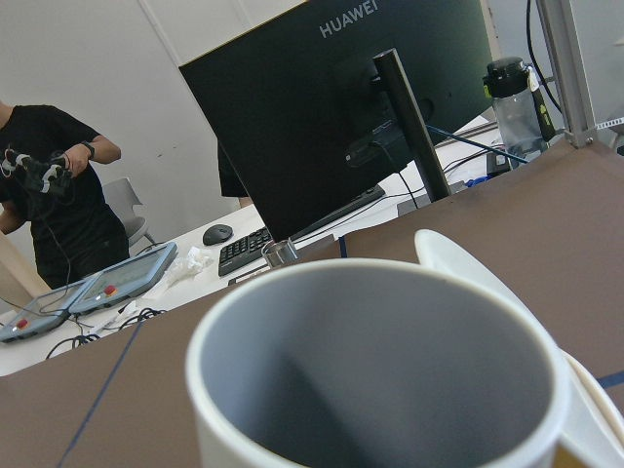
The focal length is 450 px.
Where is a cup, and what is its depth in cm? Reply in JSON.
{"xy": [361, 363], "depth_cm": 14.8}
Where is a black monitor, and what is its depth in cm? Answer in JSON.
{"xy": [291, 97], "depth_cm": 70.3}
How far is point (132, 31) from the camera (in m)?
2.355
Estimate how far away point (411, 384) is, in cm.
14.5
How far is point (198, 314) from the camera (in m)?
0.749
